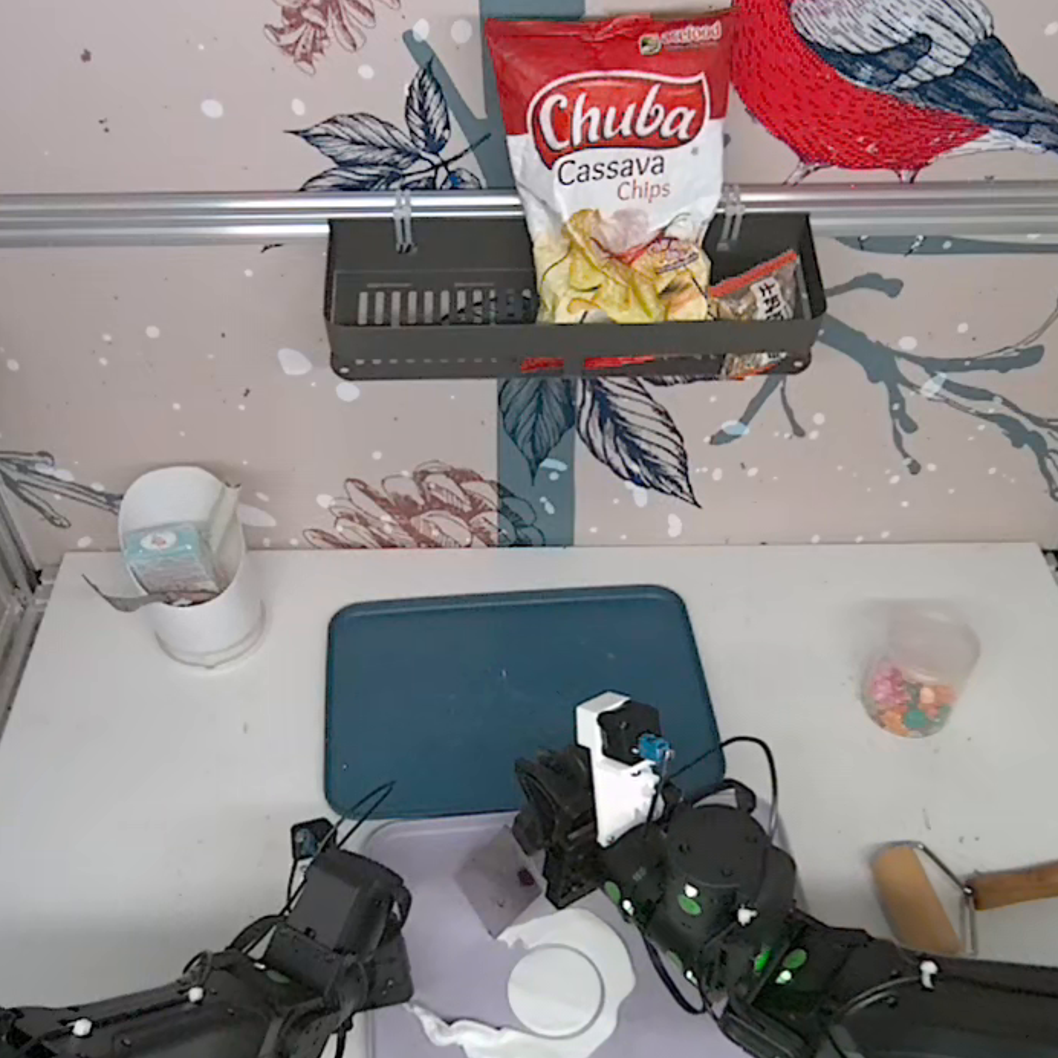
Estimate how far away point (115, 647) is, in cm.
116.7
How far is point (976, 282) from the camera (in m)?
1.053
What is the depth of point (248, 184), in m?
0.955
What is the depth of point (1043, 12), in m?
0.864
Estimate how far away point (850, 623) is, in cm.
118.3
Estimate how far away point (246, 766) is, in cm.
106.4
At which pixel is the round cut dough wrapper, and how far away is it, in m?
(555, 991), 0.911 m
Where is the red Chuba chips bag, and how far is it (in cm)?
(613, 123), 80.5 cm
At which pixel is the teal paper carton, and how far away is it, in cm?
(172, 558), 106.2 cm
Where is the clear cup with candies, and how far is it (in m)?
(916, 664), 1.038 m
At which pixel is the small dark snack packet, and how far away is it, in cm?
(772, 289), 87.1 cm
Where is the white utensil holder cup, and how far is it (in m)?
(219, 630), 1.121 m
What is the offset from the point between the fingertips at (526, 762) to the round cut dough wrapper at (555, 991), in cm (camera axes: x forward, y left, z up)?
11.2, -2.7, -19.9
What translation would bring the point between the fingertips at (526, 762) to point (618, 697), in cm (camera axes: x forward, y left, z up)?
-10.0, -5.5, 5.0
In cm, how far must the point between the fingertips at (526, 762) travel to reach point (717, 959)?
20.9
